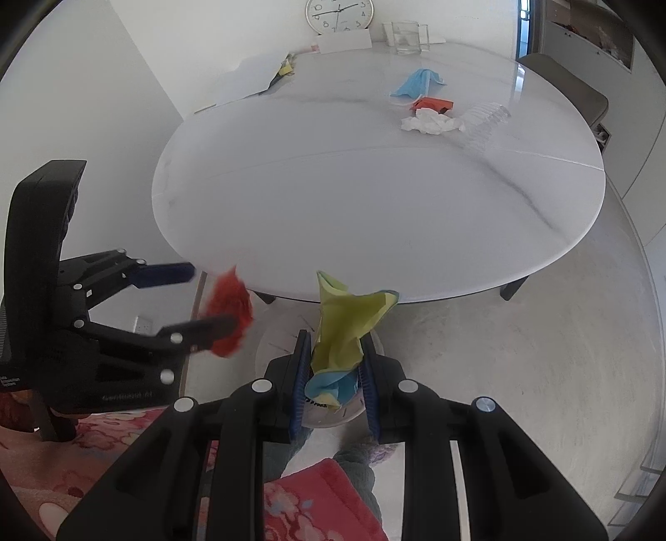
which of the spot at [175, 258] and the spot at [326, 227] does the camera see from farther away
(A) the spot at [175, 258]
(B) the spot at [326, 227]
A
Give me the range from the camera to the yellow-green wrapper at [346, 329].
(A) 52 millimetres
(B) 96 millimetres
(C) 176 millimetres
B
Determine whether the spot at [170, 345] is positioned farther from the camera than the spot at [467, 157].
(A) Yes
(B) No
B
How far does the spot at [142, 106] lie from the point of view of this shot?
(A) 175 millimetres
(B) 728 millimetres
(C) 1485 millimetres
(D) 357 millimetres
B
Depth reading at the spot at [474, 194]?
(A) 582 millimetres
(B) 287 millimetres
B
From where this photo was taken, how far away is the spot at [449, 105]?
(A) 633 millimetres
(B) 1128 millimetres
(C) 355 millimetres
C
